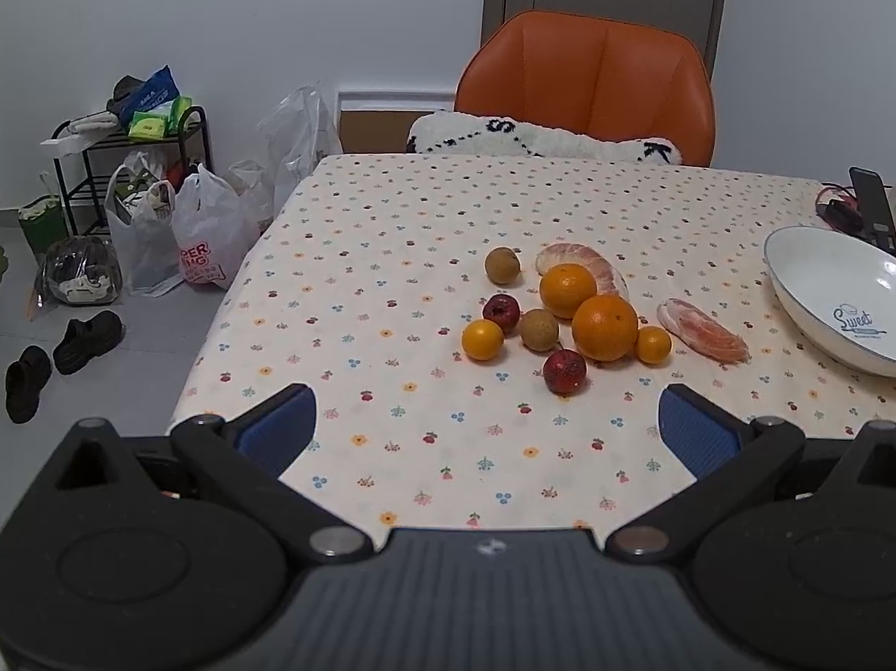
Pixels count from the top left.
1. Should someone behind the camera, looking the same way, grab the bowl at <866, 307> with their left or right hand if they want to reach across their body?
A) left
B) right
A)
2. If the camera swivels sideways, in which direction, left or right, is the bowl at <866, 307> lost before it is ever centred?
A) right
B) left
B)
